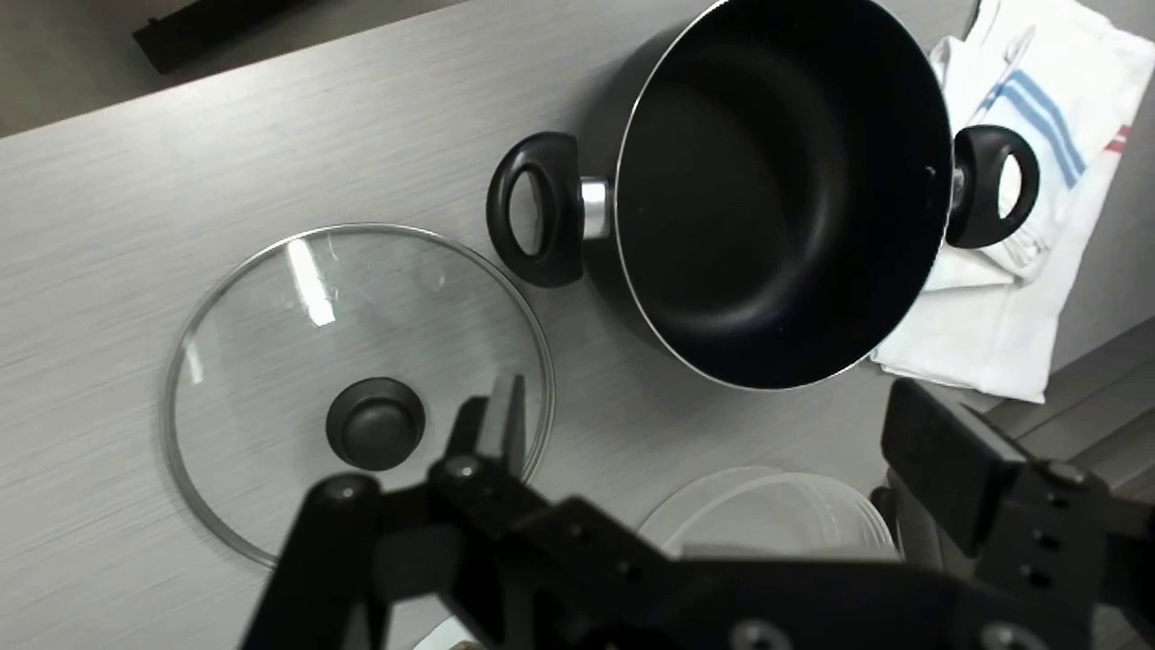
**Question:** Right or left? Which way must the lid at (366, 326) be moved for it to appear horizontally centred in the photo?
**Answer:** right

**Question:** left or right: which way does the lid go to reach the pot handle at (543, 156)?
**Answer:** right

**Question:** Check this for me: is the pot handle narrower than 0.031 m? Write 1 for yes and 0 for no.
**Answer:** 0

